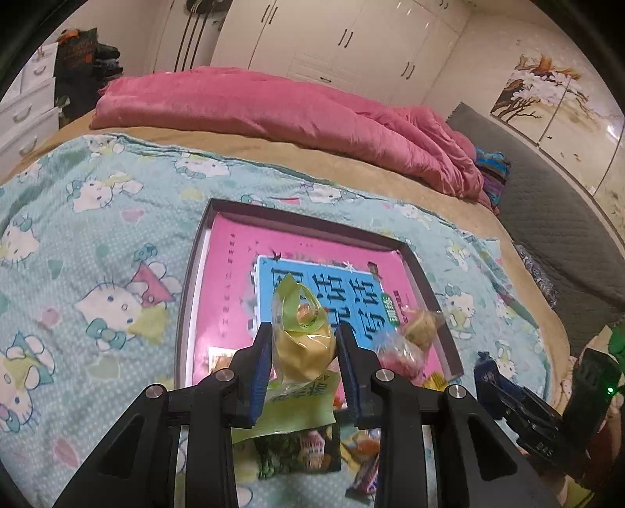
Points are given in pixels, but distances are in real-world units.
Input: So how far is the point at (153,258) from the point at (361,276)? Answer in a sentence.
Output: The estimated distance from the point at (361,276) to the point at (153,258) is 10.0 in.
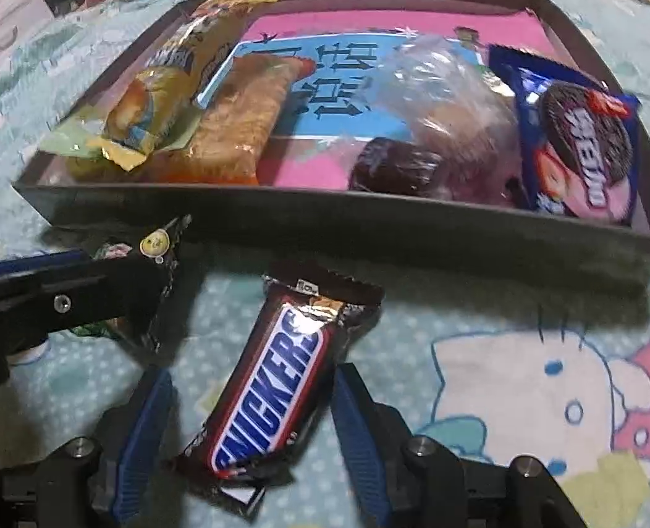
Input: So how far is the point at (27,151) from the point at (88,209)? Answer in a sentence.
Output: The estimated distance from the point at (88,209) to the point at (27,151) is 7.1 in.
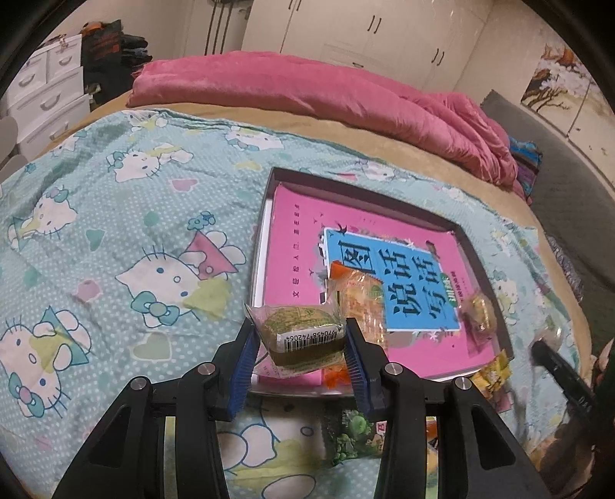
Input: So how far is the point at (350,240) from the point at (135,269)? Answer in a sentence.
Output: The estimated distance from the point at (135,269) to the point at (350,240) is 8.6 in.
